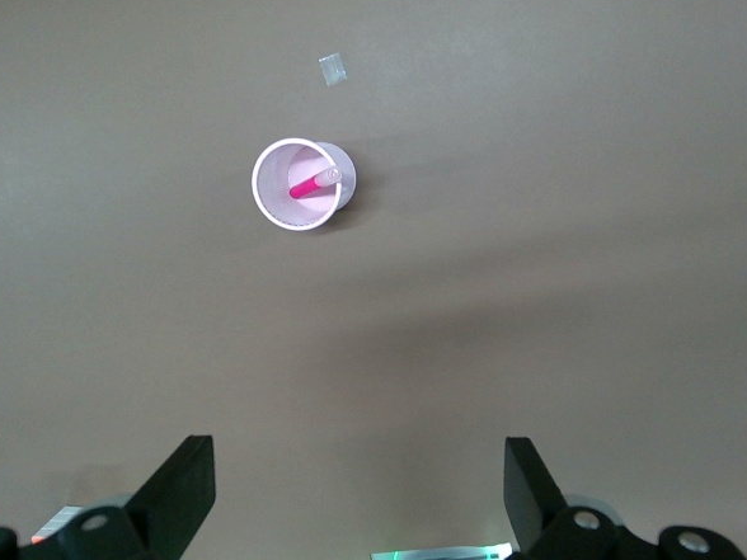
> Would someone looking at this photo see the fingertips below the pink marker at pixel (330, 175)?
Yes.
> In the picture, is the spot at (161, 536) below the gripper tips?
Yes.
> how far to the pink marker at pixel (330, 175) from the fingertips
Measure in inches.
I'd put it at 13.3 inches.
